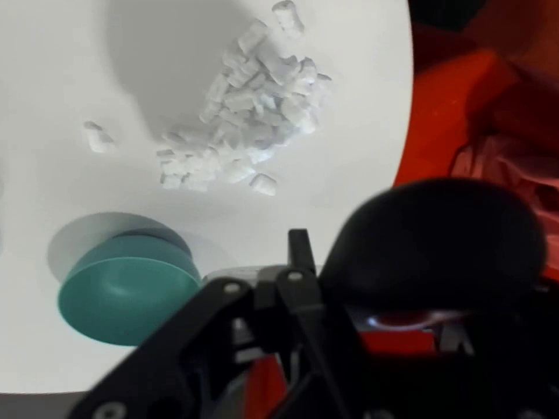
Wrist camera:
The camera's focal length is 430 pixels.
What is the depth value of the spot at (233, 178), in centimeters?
about 48.9 cm
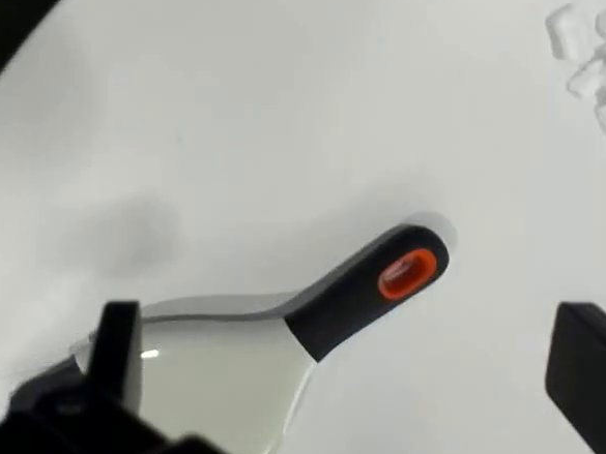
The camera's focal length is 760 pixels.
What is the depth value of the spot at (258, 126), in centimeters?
about 44.1 cm
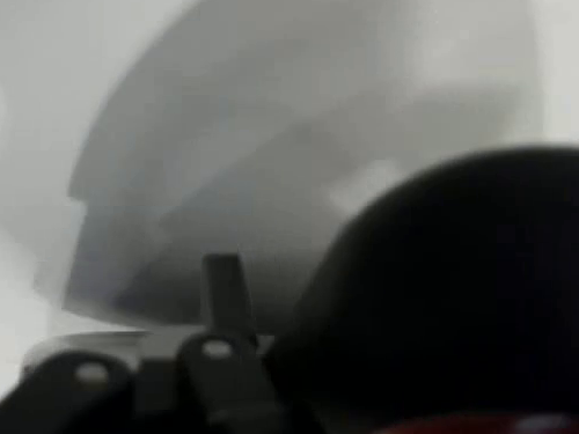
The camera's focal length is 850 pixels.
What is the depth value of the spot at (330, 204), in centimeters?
about 27.5 cm
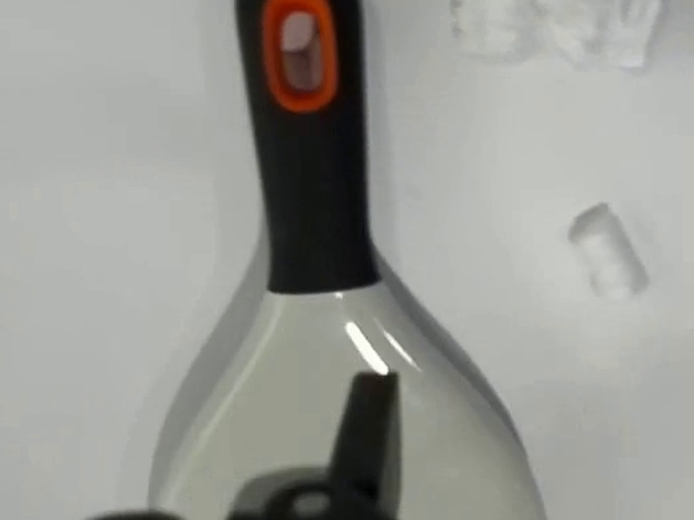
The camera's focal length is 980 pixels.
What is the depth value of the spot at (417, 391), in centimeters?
about 34.6 cm
